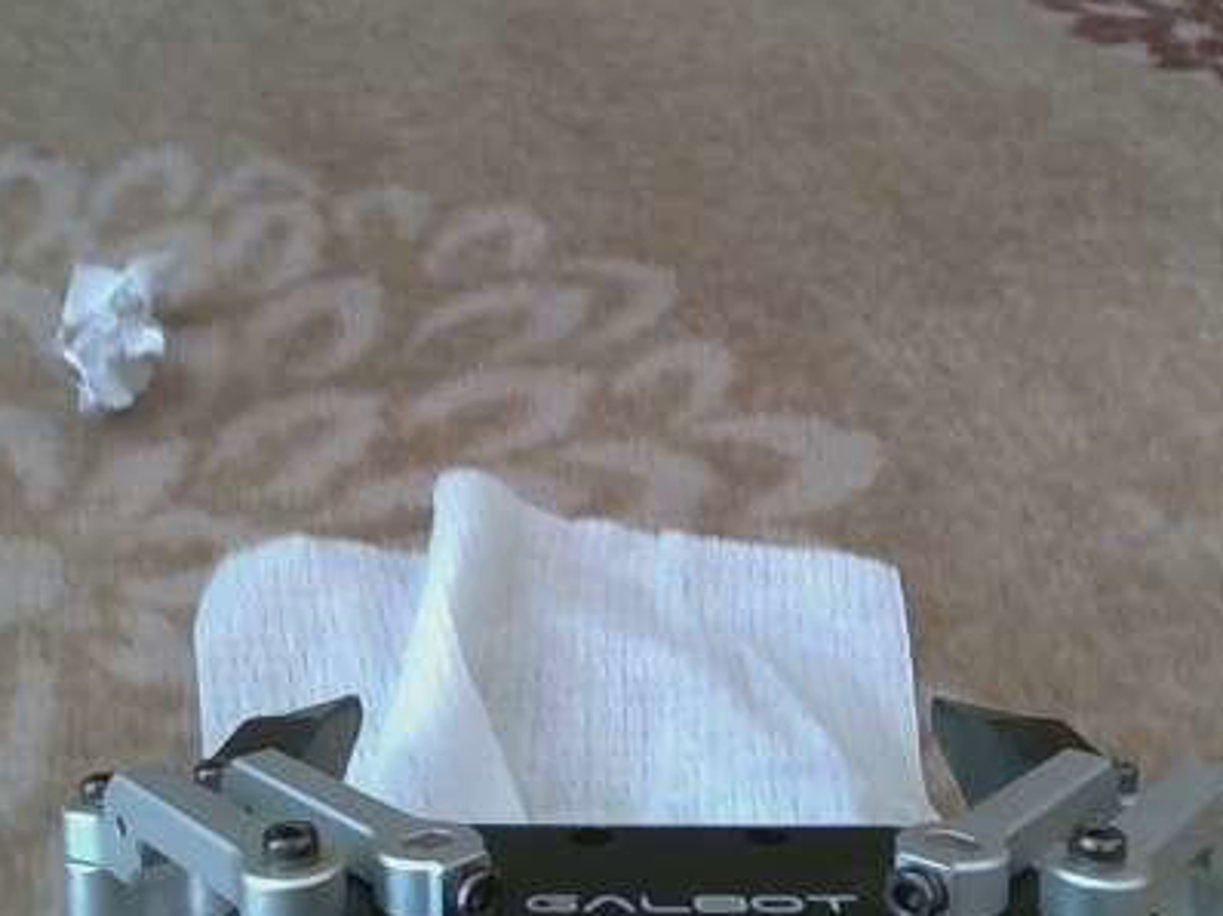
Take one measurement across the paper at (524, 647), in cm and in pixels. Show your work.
True size ≈ 16.1 cm
Edge pixels: (195, 647), (911, 647)
Size in pixels = 911 - 195 = 716 px
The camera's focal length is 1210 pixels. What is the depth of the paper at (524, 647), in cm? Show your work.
Distance = focal length · true size / size in pixels = 1210 · 16.1 / 716 = 27.2 cm
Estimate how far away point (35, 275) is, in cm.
37.5
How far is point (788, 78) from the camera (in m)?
0.54
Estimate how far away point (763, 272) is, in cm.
41.2
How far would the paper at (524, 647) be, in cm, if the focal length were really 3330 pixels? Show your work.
Distance = focal length · true size / size in pixels = 3330 · 16.1 / 716 = 74.9 cm
